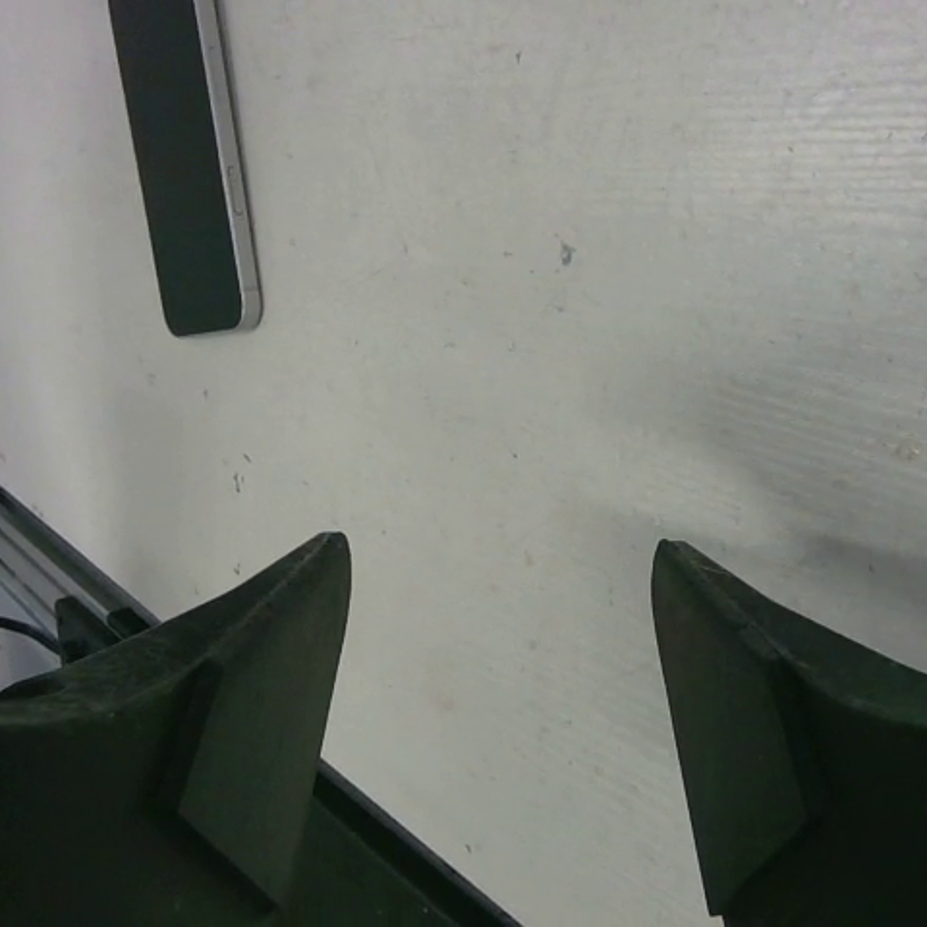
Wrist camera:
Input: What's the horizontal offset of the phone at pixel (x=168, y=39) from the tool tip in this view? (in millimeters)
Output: Left: 128 millimeters.
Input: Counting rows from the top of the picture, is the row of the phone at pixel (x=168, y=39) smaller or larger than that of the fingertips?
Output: Smaller.
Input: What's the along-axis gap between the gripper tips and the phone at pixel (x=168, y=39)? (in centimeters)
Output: 22.2 centimeters.
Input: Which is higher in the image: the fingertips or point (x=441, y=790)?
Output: The fingertips.
